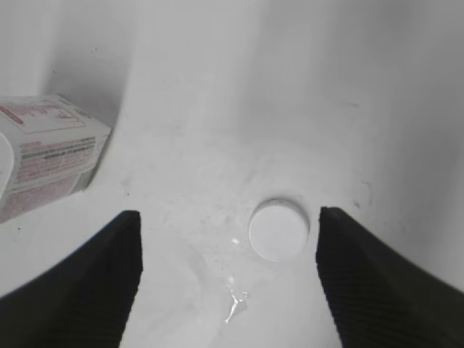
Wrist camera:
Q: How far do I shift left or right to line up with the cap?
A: 3.4 cm right
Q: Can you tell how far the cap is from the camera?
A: Around 23.5 cm
